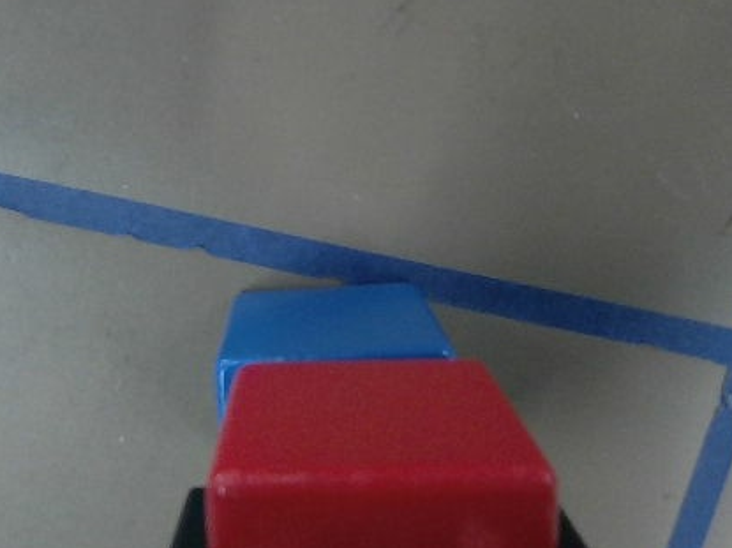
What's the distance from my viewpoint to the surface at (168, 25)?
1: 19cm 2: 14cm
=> 1
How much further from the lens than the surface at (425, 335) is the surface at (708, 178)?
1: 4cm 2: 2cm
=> 1
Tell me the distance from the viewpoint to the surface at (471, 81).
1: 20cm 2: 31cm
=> 1
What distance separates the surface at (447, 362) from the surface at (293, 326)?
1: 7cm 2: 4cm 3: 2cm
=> 2
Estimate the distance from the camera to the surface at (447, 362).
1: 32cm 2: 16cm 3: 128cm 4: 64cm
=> 2
